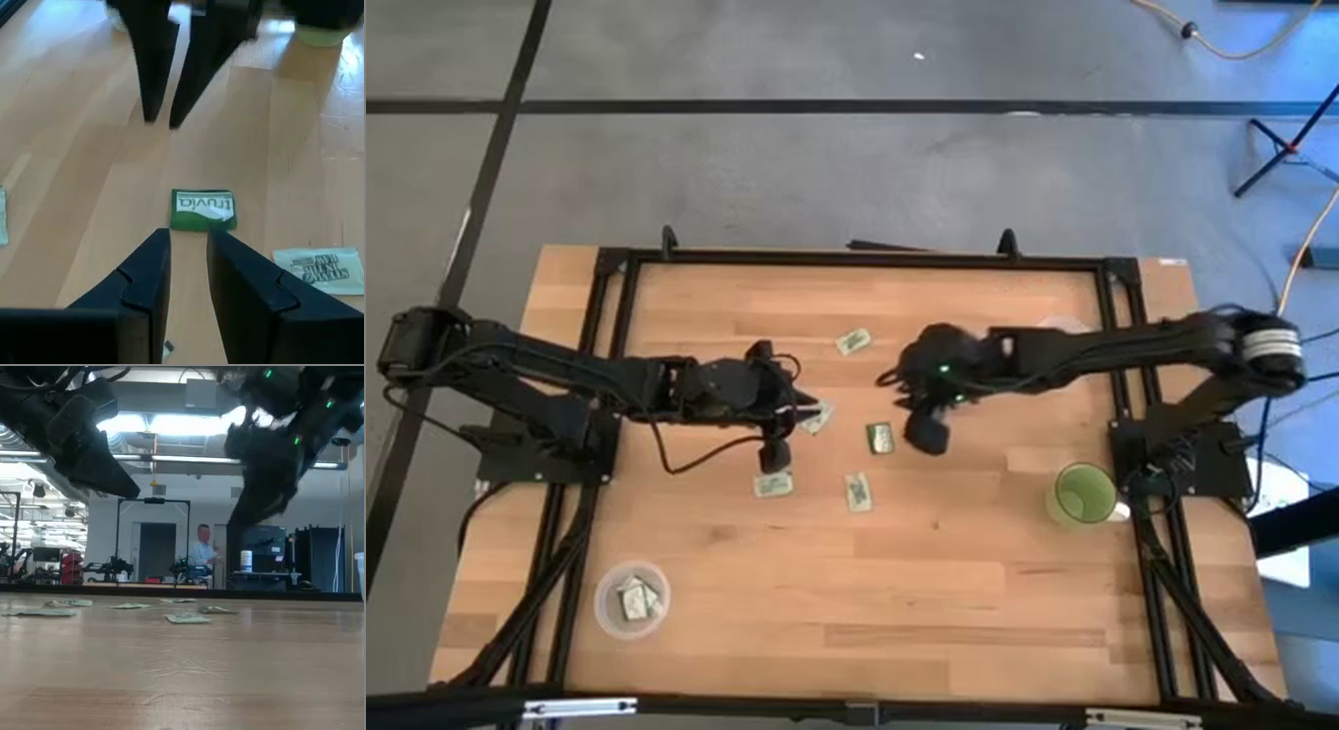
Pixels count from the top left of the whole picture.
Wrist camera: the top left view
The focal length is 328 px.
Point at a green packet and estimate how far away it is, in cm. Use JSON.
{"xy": [203, 209], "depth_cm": 26.9}
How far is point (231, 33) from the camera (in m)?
0.19
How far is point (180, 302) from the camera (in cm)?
23.0
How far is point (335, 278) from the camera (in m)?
0.23
